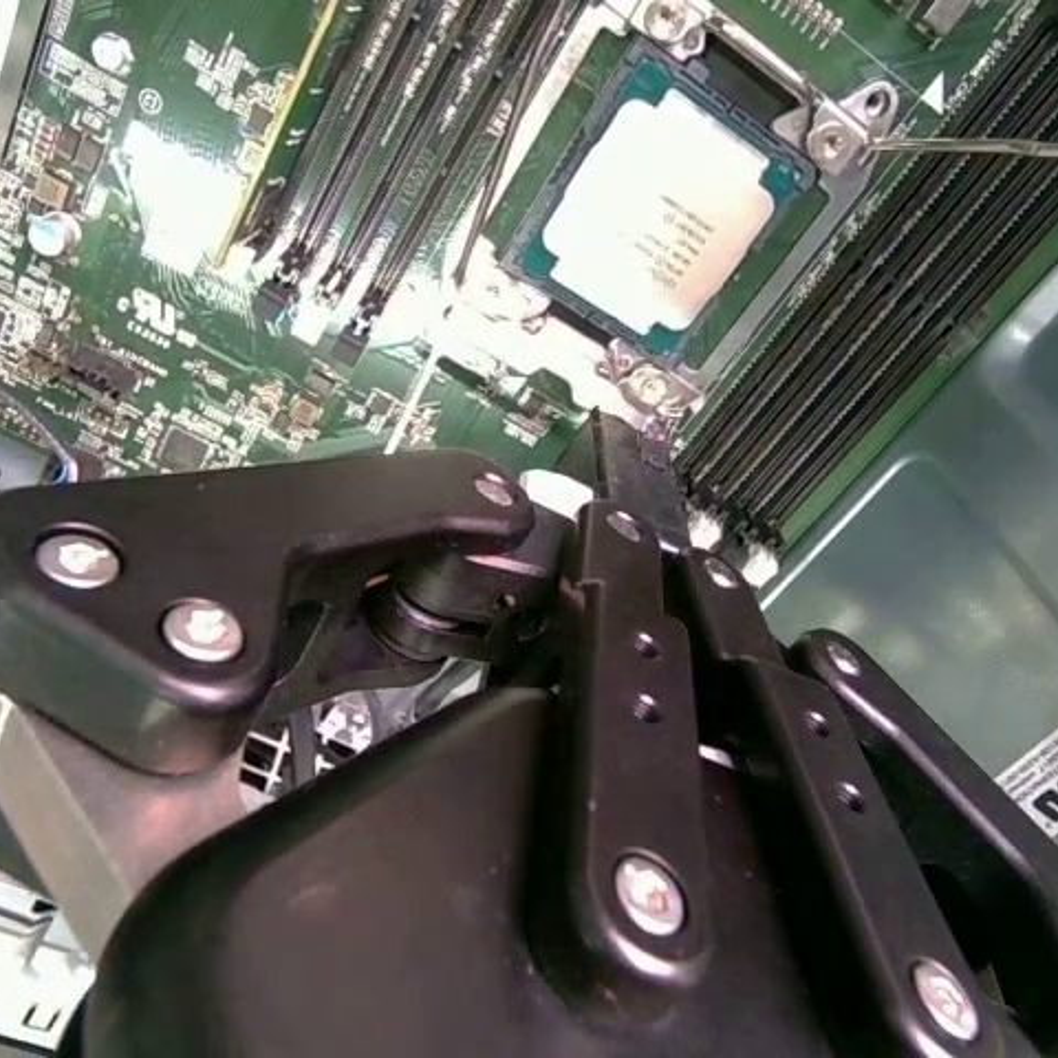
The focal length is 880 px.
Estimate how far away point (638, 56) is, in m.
0.186
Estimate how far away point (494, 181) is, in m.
0.201
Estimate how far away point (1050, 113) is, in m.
0.194
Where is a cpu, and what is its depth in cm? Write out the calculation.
Position in the image: (668, 210)
Edges: (596, 305), (721, 126)
Apparent size = sqrt((721 - 596)^2 + (305 - 126)^2) = 218 px
True size ≈ 4.8 cm
Depth = focal length * true size / apparent size = 880 * 4.8 / 218 = 19.4 cm
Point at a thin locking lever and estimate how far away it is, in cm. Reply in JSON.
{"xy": [1010, 148], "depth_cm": 19.5}
